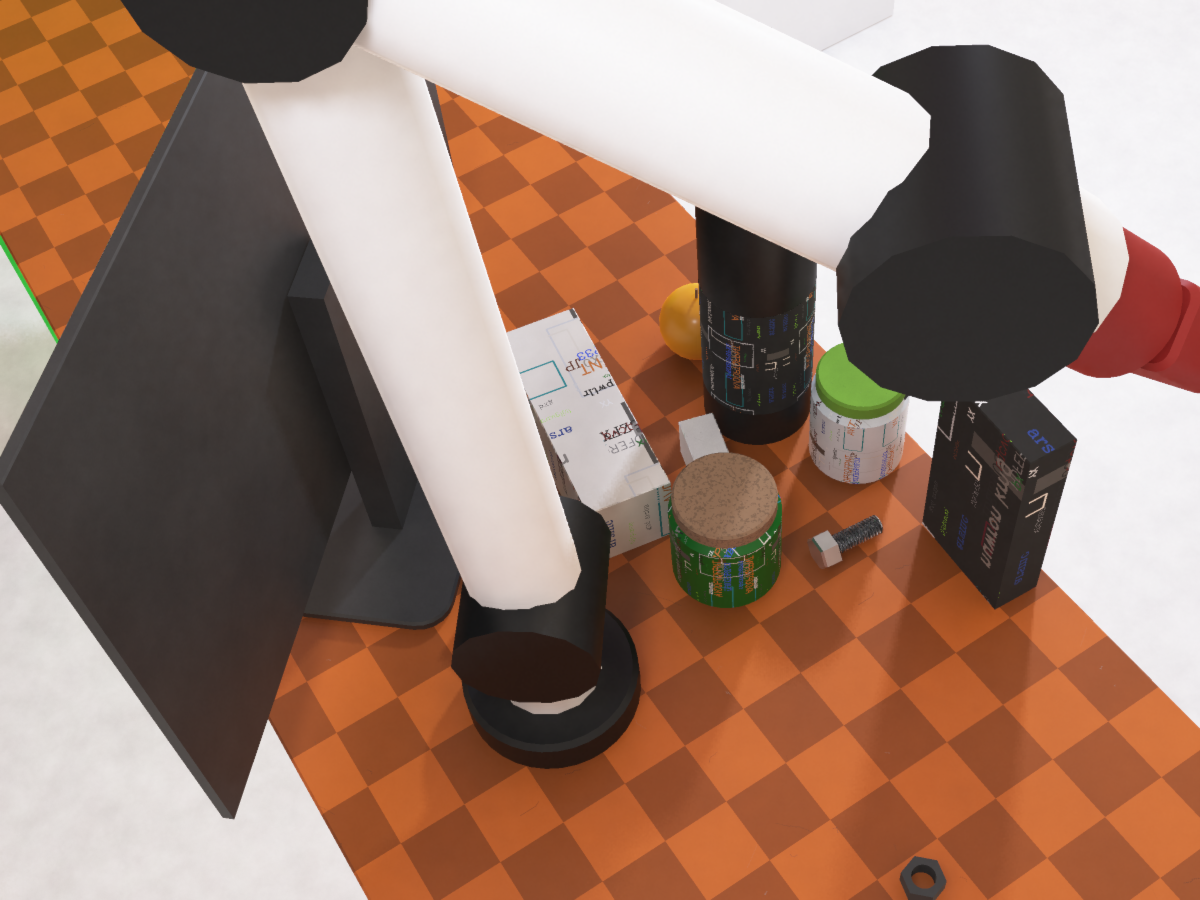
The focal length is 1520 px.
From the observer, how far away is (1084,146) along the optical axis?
2664mm

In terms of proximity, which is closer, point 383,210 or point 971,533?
point 383,210

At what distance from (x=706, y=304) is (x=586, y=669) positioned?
306mm

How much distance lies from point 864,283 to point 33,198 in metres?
1.137

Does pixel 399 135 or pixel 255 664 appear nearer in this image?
pixel 399 135

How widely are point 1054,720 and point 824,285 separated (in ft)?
5.019

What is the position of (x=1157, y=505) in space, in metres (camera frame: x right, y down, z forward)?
(0.813, 0.081, 2.213)

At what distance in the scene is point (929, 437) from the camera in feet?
7.609

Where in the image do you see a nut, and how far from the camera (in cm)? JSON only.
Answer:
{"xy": [928, 869], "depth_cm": 100.1}

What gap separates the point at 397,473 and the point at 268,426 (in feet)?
0.666

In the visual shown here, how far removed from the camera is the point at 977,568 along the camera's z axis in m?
1.115

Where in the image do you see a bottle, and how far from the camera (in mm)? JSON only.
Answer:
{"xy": [754, 331], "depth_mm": 1116}

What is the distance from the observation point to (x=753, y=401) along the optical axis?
118.3cm

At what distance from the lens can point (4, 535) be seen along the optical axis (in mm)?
2357

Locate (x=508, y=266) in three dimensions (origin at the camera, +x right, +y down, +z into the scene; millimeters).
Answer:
(-83, -166, 1370)

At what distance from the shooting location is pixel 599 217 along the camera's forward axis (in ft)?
4.584

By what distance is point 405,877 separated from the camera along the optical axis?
3.399ft

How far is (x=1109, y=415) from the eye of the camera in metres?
2.315

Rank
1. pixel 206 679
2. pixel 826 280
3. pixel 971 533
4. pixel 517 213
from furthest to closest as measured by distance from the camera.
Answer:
1. pixel 826 280
2. pixel 517 213
3. pixel 971 533
4. pixel 206 679
